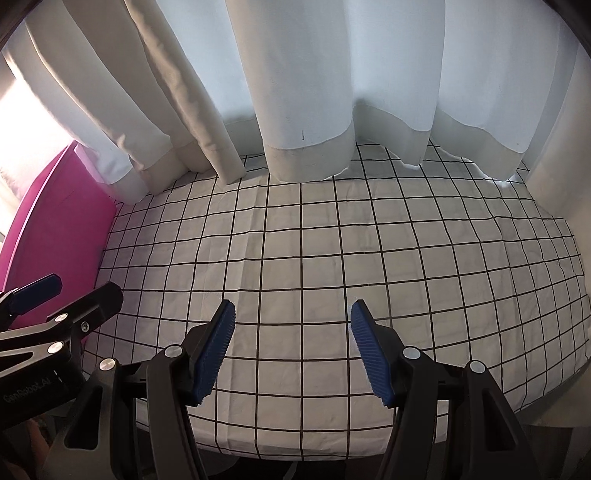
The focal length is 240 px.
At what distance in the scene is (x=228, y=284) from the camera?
0.898 ft

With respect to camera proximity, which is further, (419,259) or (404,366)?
(419,259)

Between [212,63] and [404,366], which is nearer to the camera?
[404,366]

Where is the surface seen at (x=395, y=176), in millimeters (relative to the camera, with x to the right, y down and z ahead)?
(145, -93, 317)

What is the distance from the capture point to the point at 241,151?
0.380 meters

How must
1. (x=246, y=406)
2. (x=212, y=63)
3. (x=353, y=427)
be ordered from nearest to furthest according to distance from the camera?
(x=353, y=427) → (x=246, y=406) → (x=212, y=63)

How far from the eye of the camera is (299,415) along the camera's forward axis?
0.623 feet

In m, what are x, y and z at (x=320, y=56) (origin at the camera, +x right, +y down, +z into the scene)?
(0.025, -0.181, 0.182)

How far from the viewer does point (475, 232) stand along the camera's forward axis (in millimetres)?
251

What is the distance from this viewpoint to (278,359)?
0.733 feet

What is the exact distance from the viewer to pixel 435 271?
0.239 meters

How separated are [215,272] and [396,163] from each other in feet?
0.995

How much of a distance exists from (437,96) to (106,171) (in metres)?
0.529

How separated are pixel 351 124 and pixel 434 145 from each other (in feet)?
0.572

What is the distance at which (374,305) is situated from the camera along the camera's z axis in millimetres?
236

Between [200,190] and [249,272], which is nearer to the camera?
[249,272]

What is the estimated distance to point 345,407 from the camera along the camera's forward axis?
188 mm

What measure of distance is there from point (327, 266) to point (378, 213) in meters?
0.099

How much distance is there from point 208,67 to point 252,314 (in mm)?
327

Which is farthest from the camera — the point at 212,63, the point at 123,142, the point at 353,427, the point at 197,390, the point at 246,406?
the point at 123,142

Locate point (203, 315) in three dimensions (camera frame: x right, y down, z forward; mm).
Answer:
(-110, 90, 258)

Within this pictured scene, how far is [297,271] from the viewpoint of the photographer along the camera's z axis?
0.883ft

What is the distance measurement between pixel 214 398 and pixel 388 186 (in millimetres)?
347
